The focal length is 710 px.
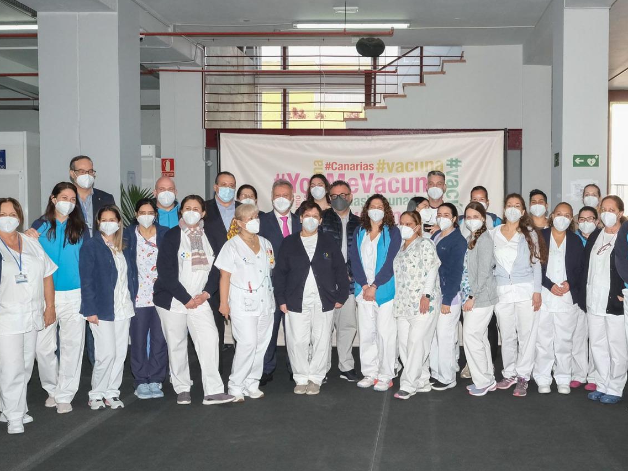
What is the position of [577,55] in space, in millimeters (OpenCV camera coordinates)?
(3047, -2087, 7969)

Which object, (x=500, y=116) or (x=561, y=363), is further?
(x=500, y=116)

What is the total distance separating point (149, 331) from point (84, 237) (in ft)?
3.14

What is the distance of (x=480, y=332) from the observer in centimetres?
591

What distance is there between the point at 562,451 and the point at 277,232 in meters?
3.18

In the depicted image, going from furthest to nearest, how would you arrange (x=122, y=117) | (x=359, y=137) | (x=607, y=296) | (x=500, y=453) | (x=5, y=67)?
(x=5, y=67) → (x=359, y=137) → (x=122, y=117) → (x=607, y=296) → (x=500, y=453)

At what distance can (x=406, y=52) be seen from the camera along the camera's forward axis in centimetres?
1267

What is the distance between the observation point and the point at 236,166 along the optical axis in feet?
37.1

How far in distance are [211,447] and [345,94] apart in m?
10.5

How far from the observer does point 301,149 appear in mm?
11219

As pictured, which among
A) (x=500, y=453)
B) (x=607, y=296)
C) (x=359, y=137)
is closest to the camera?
(x=500, y=453)

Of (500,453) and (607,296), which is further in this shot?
(607,296)

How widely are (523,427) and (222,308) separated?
249 cm

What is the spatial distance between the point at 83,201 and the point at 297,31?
17.9ft

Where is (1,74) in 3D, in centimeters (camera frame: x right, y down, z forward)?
(-558, -290, 1358)

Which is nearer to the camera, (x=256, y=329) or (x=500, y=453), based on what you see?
(x=500, y=453)

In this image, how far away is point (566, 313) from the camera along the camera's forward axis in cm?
580

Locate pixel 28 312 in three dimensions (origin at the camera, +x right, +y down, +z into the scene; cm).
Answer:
(-193, 53, 509)

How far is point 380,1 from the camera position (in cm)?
936

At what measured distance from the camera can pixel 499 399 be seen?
5.72 metres

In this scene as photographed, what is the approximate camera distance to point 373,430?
4.98 metres

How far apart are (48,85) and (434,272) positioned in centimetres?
542

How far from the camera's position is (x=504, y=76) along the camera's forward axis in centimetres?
1144
